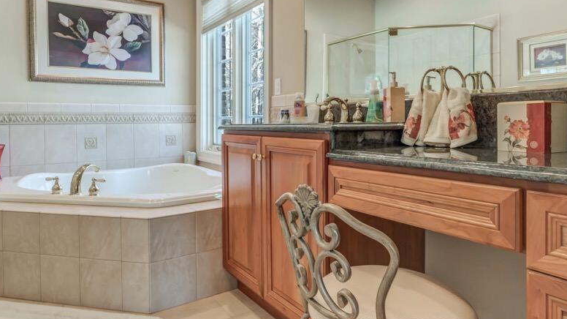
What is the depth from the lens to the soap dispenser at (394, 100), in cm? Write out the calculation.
Opposite edges: (395, 72), (394, 122)
Actual size across the view ≈ 21.3 cm
Size in the image = sqrt((395 - 394)^2 + (122 - 72)^2) = 50 px
Focal length ≈ 360 px
Distance from the camera = focal length * actual size / size in the image = 360 * 21.3 / 50 = 153.4 cm
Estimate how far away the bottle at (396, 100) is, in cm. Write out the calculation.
Opposite edges: (395, 72), (394, 122)
Actual size across the view ≈ 21.3 cm
Size in the image = sqrt((395 - 394)^2 + (122 - 72)^2) = 50 px
Distance from the camera = focal length * actual size / size in the image = 360 * 21.3 / 50 = 153.4 cm
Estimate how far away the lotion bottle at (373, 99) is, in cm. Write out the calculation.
Opposite edges: (376, 77), (374, 122)
Actual size across the view ≈ 20.2 cm
Size in the image = sqrt((376 - 374)^2 + (122 - 77)^2) = 45 px
Distance from the camera = focal length * actual size / size in the image = 360 * 20.2 / 45 = 161.6 cm
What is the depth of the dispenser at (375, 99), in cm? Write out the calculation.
Opposite edges: (376, 77), (374, 122)
Actual size across the view ≈ 20.4 cm
Size in the image = sqrt((376 - 374)^2 + (122 - 77)^2) = 45 px
Distance from the camera = focal length * actual size / size in the image = 360 * 20.4 / 45 = 163.2 cm
